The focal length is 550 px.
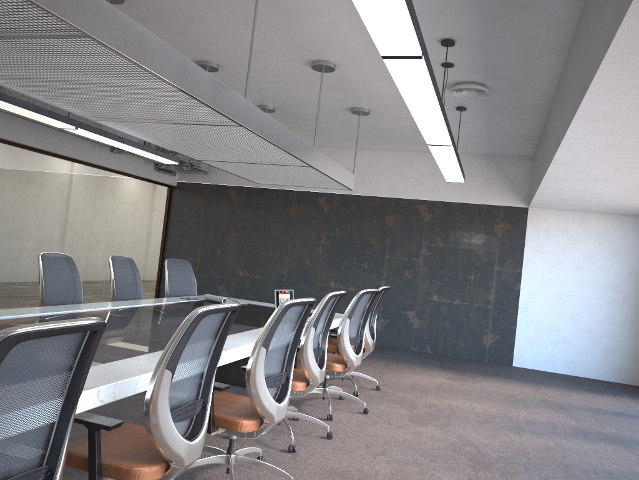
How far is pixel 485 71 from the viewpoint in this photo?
5.35 metres

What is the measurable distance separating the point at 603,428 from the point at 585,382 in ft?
8.98

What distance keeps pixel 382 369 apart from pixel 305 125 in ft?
12.4

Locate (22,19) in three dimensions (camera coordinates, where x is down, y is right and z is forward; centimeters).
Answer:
(-99, -133, 247)

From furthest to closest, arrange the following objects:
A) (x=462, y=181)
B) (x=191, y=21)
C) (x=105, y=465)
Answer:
(x=462, y=181) → (x=191, y=21) → (x=105, y=465)

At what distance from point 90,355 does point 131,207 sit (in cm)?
857

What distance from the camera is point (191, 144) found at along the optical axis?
17.1 feet

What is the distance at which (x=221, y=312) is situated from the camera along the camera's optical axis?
2.36 m

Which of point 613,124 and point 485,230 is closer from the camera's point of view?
point 613,124

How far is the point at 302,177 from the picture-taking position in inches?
262

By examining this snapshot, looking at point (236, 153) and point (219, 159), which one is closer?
point (236, 153)

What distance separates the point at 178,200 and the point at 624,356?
818 cm

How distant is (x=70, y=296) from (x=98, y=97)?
2.19 m

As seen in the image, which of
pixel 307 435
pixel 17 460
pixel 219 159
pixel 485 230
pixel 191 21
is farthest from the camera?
pixel 485 230

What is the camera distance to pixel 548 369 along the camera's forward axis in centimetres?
865

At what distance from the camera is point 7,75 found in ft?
11.4

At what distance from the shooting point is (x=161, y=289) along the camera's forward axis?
10834mm

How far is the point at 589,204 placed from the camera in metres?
7.81

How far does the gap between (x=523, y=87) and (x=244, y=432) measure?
4467 mm

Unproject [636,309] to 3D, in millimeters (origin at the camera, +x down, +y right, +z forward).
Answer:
(1047, 4768, 8331)

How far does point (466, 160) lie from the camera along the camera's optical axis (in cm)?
922

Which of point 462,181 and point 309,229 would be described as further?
point 309,229

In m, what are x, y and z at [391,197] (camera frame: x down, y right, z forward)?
(-0.73, 1.25, 9.56)
